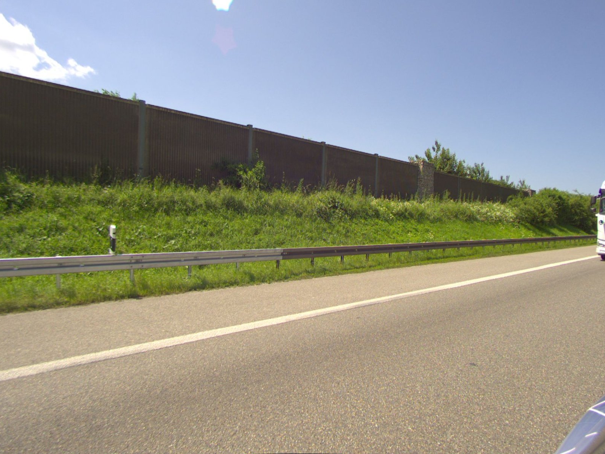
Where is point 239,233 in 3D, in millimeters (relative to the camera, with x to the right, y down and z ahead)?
(-2273, 242, 13578)

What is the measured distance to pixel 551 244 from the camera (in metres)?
25.6

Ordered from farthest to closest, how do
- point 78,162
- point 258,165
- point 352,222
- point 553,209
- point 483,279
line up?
point 553,209, point 352,222, point 258,165, point 78,162, point 483,279

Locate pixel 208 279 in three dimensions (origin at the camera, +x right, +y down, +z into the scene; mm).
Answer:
(-2184, 1181, 8768)

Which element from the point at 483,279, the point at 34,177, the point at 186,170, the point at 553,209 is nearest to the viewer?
the point at 483,279

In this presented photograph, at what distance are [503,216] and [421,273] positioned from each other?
24137 mm

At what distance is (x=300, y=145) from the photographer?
64.8ft

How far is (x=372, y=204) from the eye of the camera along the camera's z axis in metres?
20.4

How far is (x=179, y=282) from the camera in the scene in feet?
27.3

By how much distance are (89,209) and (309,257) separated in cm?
672

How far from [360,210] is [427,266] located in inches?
278

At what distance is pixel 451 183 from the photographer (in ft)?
103

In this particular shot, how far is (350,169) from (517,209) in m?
20.0

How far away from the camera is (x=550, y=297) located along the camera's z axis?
780cm

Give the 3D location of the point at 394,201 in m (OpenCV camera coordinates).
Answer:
(5.39, -1.46, 21.99)

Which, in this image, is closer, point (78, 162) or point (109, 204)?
point (109, 204)

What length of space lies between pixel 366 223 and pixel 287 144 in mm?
5536

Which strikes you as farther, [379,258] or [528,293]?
[379,258]

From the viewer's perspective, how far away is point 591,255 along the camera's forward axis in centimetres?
1829

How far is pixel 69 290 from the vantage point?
7214 mm

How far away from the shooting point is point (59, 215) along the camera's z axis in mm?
10550

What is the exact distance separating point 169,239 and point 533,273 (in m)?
11.3
